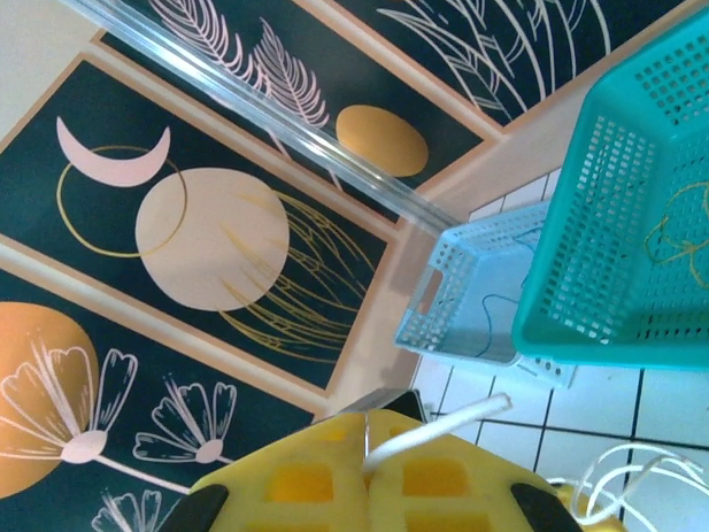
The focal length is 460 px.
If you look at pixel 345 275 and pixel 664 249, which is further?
pixel 345 275

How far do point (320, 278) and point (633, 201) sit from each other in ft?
1.67

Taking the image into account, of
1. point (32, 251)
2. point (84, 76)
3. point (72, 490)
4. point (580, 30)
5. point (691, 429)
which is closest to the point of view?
point (691, 429)

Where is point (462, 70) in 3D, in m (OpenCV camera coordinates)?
(0.146, -0.265, 0.614)

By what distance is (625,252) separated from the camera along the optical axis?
0.47 metres

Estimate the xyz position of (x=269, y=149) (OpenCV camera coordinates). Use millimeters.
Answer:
(-157, -214, 838)

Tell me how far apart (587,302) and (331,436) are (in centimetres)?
43.4

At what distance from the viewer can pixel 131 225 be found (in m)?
0.72

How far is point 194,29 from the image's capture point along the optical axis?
0.74m

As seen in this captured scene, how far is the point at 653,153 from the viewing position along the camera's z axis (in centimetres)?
50.9

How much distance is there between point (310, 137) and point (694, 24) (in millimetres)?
588

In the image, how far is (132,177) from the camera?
0.73m

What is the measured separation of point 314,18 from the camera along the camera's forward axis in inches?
24.94

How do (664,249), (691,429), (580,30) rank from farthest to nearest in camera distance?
(580,30) > (664,249) > (691,429)

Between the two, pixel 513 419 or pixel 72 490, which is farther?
pixel 72 490

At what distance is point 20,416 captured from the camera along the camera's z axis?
608 mm

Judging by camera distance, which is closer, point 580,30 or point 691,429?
point 691,429

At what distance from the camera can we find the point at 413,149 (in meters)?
0.80

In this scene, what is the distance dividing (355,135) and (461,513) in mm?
813

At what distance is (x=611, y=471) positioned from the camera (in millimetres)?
382

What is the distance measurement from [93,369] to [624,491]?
66.7 centimetres

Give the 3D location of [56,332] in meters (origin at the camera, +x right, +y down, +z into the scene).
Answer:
(-0.428, 0.096, 0.646)

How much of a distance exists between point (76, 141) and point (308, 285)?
0.44 metres
